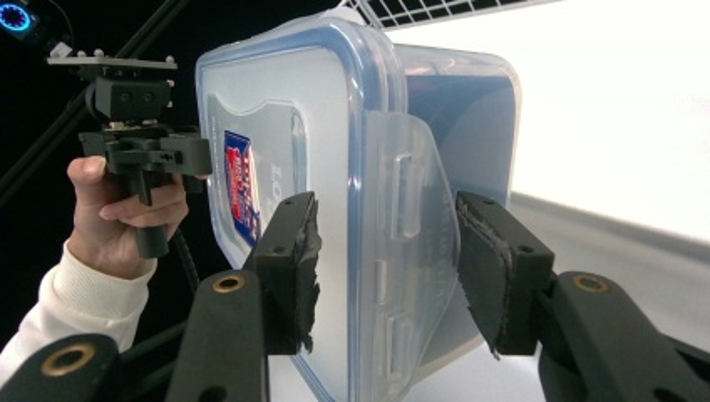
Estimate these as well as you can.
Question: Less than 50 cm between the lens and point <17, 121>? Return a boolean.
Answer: false

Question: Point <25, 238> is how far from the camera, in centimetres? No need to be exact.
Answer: 95 cm

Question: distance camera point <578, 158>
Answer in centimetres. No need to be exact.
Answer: 37 cm

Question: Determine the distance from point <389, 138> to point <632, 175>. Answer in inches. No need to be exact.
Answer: 14 in

